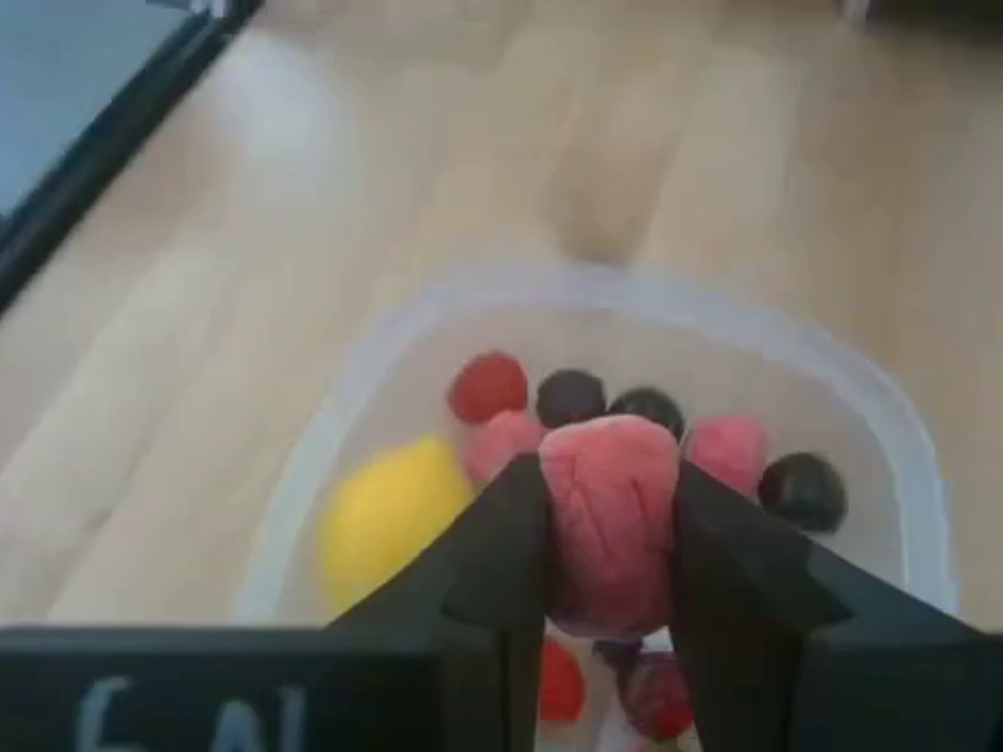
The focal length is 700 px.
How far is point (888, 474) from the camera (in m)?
0.190
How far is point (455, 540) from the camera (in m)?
0.075
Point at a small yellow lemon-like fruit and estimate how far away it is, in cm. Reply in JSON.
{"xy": [401, 500], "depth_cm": 18.9}
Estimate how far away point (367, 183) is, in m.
0.309
